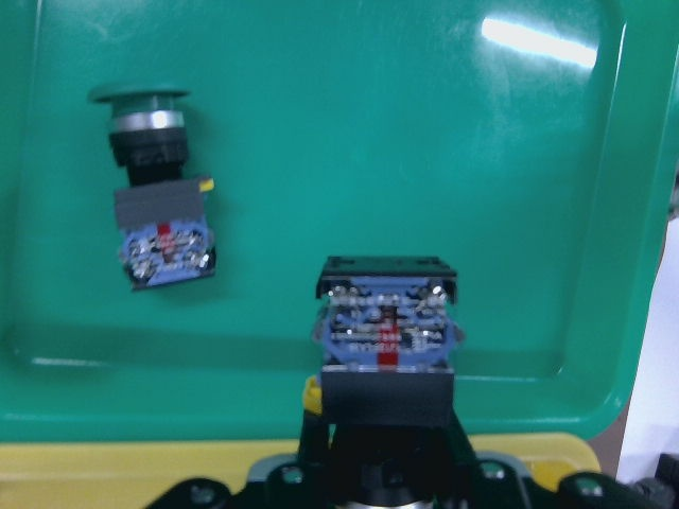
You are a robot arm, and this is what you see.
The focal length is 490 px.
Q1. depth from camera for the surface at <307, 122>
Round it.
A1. Roughly 23 centimeters.

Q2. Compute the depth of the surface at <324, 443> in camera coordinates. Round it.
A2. Roughly 13 centimeters.

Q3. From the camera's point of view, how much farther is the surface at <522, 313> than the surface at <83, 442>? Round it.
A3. Roughly 8 centimeters.

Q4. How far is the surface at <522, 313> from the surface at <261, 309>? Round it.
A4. Roughly 15 centimeters.

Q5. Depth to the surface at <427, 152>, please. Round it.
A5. Roughly 25 centimeters.

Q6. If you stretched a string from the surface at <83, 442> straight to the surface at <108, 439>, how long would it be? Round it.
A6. Roughly 1 centimeter.

